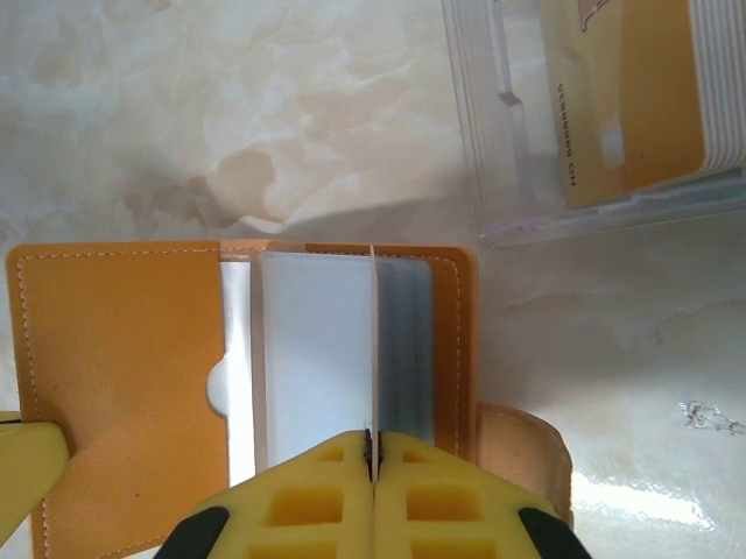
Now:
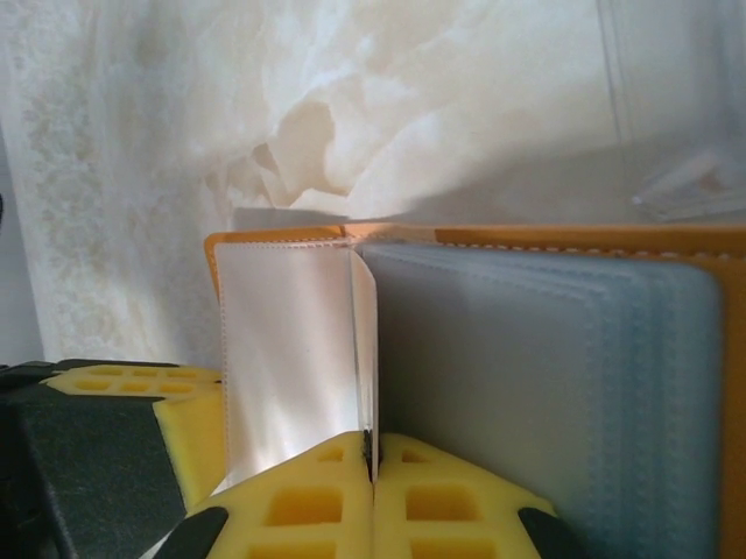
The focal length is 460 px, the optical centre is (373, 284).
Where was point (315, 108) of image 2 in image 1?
[258, 156]
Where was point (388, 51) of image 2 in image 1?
[325, 128]
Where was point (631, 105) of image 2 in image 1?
[477, 186]
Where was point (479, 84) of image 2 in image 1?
[390, 160]
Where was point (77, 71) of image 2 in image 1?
out of view
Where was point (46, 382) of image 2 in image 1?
out of view
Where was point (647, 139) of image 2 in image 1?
[485, 204]
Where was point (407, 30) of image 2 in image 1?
[340, 118]
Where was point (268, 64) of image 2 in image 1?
[211, 115]
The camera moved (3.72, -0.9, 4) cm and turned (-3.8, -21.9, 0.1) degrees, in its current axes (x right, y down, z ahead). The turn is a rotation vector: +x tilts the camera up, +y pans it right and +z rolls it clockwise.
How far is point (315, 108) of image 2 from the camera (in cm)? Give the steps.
Same point in image 1: (258, 156)
Lens distortion: small
With the camera's turn undone = (258, 156) rotated by (3.8, 21.9, -0.1) degrees = (436, 125)
Disparity in x = 436 - 315 = 121 px
Pixels from centre = 436 - 373 = 63 px
Depth = (focal length * move right - pixels from centre * move ahead) / disparity = (460 * 3.72 - 63 * 4) / 121 = (1711.2 - 252) / 121 = 1459.2 / 121 = 12.1 cm
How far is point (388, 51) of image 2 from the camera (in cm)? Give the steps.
Same point in image 1: (325, 128)
Lens distortion: small
With the camera's turn undone = (325, 128) rotated by (3.8, 21.9, -0.1) degrees = (505, 87)
Disparity in x = 505 - 388 = 117 px
Pixels from centre = 505 - 373 = 132 px
Depth = (focal length * move right - pixels from centre * move ahead) / disparity = (460 * 3.72 - 132 * 4) / 117 = (1711.2 - 528) / 117 = 1183.2 / 117 = 10.1 cm
